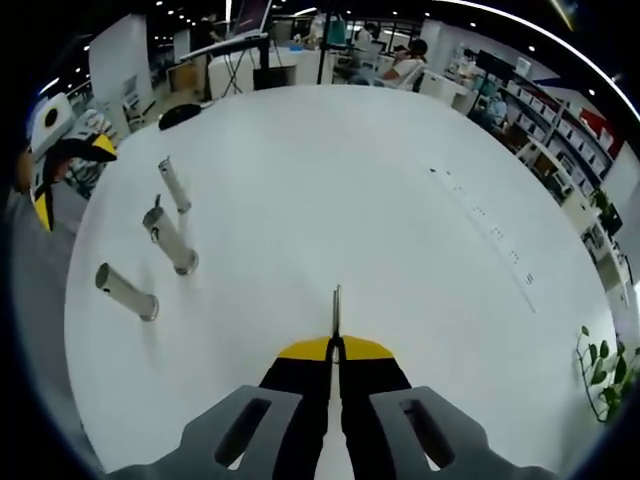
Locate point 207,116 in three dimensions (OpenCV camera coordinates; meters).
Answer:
(-0.271, -0.282, 0.348)

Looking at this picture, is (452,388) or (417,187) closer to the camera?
(452,388)

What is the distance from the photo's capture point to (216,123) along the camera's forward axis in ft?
1.059

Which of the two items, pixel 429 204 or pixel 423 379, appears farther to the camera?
pixel 429 204

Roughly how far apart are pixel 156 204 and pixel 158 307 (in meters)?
0.088

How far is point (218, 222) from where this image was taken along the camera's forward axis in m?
0.191

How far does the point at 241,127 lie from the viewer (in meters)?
0.311

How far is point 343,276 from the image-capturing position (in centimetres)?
17.5

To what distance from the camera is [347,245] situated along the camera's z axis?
0.633 feet

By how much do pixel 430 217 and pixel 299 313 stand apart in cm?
18.0

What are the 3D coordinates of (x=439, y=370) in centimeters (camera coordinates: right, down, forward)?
(8.9, 10.3, 13.3)

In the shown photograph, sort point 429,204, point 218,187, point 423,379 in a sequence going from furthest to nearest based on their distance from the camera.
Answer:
point 429,204 > point 218,187 > point 423,379

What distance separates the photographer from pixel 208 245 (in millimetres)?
175

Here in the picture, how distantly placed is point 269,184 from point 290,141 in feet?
0.347

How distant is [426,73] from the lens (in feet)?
7.098

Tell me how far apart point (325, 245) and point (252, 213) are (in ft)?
0.267

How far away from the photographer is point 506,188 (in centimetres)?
32.2
